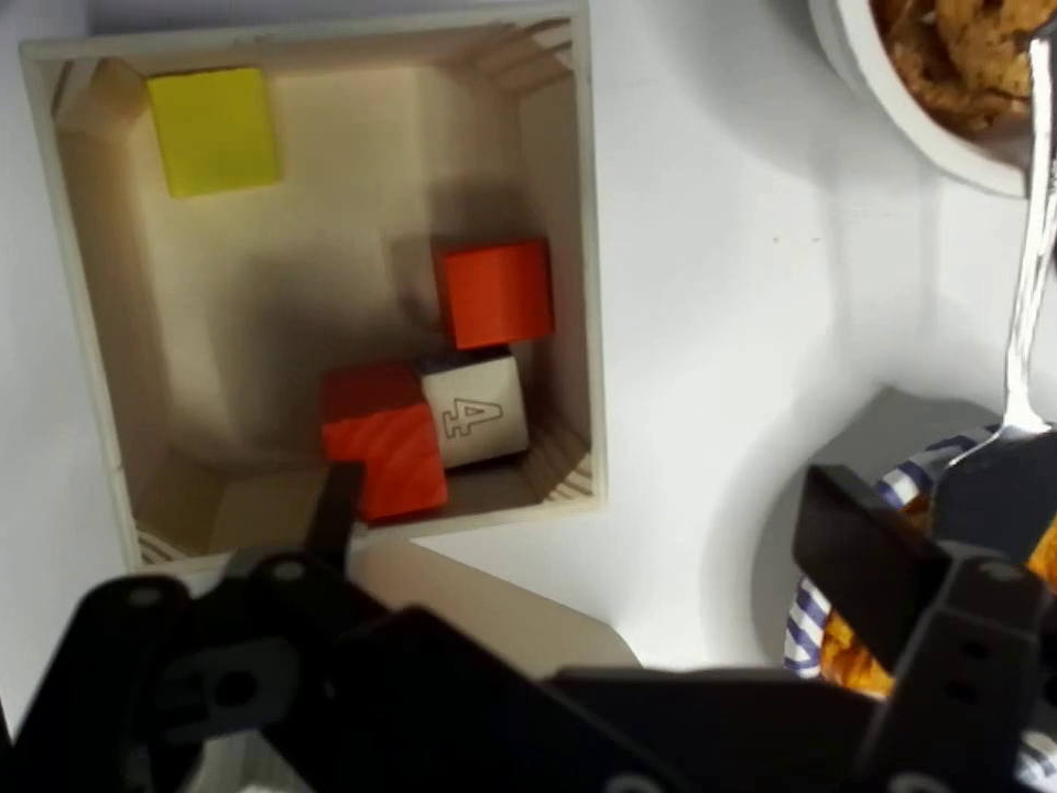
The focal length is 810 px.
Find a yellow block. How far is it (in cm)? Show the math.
Position in the image: (216, 132)
Endpoints: (158, 139), (274, 120)
Span in the image = sqrt((274 - 158)**2 + (139 - 120)**2) = 118 px
True span ~ 3.1 cm
Depth = focal length * true span / span in the image = 810 * 3.1 / 118 = 21.3 cm
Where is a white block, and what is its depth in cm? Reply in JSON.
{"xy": [476, 410], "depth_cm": 24.5}
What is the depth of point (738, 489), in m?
0.300
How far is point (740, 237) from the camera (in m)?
0.276
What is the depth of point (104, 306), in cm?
20.3
